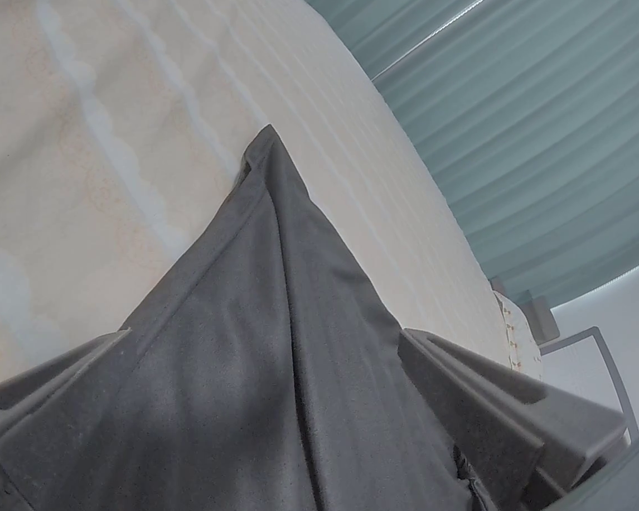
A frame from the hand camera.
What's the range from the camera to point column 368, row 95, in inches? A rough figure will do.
30 in.
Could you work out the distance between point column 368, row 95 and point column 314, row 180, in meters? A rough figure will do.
My estimate is 0.63 m.
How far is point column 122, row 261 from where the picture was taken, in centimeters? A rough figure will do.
Point column 122, row 261 sits about 11 cm away.
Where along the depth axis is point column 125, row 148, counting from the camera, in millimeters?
121 mm.
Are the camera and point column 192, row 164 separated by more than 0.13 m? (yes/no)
Yes.
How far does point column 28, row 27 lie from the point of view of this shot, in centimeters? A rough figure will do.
It's about 8 cm away.
